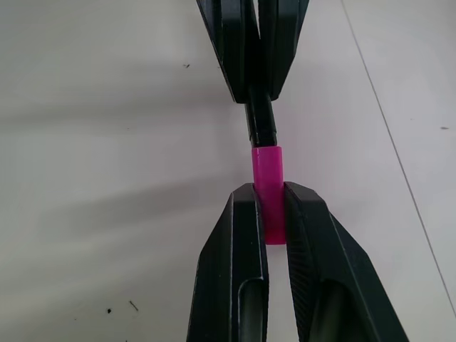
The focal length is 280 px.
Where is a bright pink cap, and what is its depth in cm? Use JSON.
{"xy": [266, 158], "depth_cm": 9.5}
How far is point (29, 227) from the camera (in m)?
0.11
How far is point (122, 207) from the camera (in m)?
0.13
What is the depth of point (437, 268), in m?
0.18
